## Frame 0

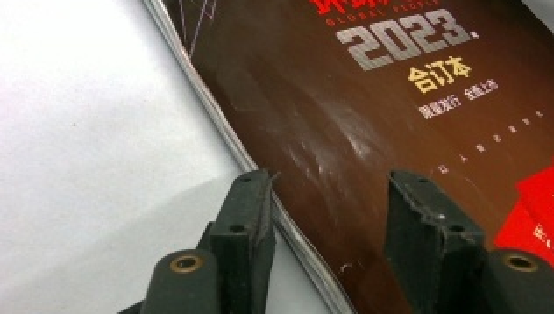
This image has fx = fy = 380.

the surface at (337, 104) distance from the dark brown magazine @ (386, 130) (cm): 2
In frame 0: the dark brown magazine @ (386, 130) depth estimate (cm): 13
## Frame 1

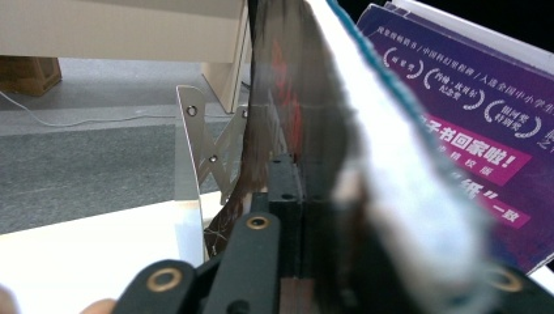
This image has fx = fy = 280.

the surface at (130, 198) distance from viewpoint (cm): 112
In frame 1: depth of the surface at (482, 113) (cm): 18
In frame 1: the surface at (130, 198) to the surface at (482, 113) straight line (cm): 120
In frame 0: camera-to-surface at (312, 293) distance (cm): 9
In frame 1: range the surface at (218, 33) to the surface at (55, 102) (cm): 91
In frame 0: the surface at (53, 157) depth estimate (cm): 11
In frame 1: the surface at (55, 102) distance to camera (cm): 143
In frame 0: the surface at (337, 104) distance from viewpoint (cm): 13
